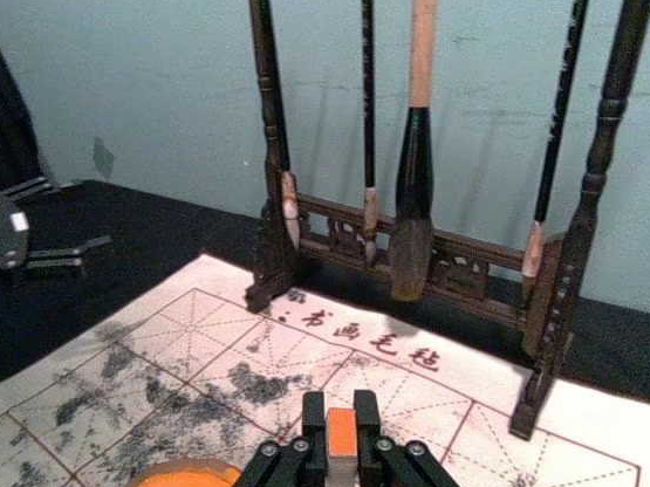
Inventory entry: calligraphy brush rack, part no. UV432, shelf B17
Find the depth of the block at (x=341, y=434). [cm]
=> Approximately 14.0cm.
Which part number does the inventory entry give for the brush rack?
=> UV432
Camera-to-point at (x=439, y=211) range? [cm]
=> Approximately 46.7cm.
the point at (x=436, y=90) or the point at (x=204, y=125) nearer to camera
=> The point at (x=436, y=90).
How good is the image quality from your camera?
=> The image is somewhat grainy and soft, but the lighting is enough to make out the main objects.
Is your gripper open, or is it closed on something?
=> Closed on a small block
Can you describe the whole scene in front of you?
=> A dark wooden rack with several hanging brushes stands on a pale calligraphy mat marked with a red grid and Chinese characters. The mat has dark ink stains and lies on a black surface in front of a pale blue-green wall. In the foreground, the gripper holds a small block with an orange face, and part of a round orange object shows at the bottom edge.
Estimate the camera's range to the point at (x=125, y=185). [cm]
=> Approximately 77.1cm.
